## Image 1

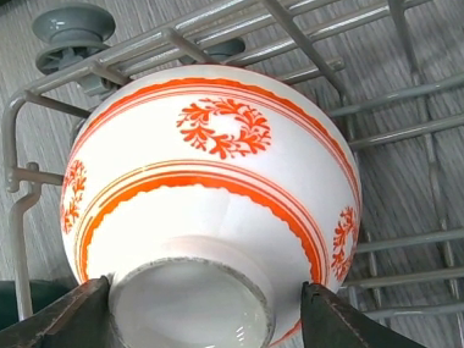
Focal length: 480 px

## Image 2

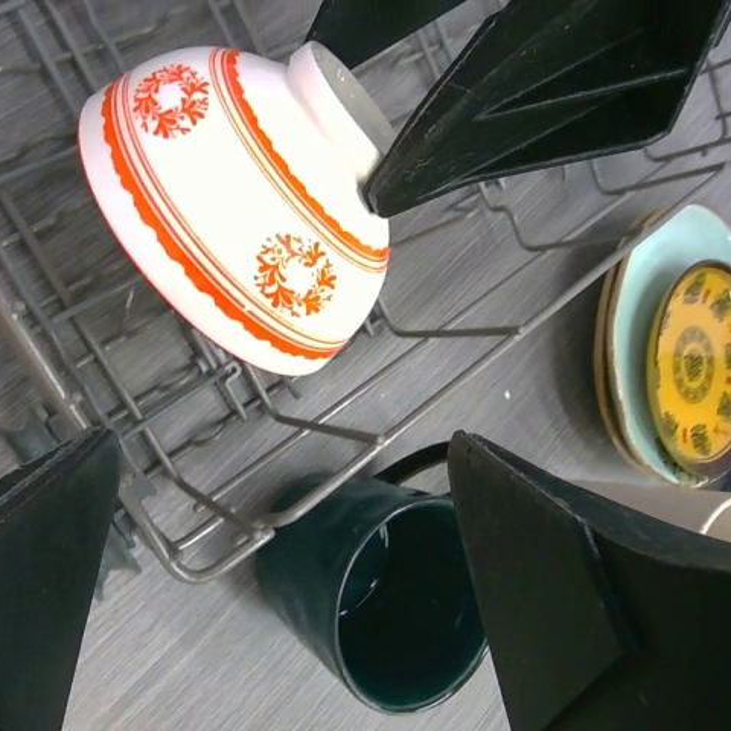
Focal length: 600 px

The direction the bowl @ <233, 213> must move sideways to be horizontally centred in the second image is right.
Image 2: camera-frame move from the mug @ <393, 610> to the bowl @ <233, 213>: 66 millimetres left, 162 millimetres up and 155 millimetres back
